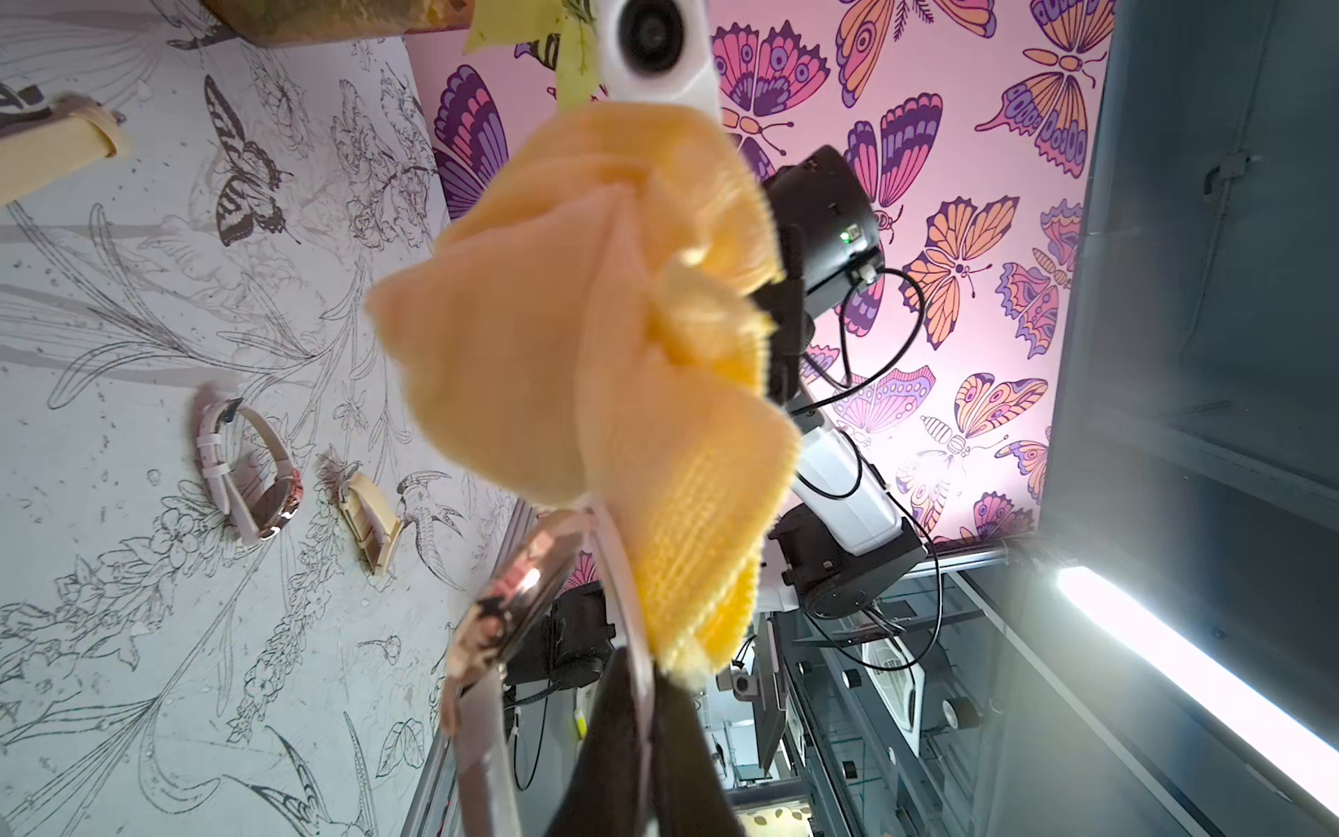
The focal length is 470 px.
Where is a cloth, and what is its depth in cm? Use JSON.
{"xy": [574, 333], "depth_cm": 9.5}
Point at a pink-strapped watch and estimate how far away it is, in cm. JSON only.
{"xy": [262, 518], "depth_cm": 24.4}
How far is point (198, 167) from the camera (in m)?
0.248
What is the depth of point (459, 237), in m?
0.106
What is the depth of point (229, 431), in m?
0.245
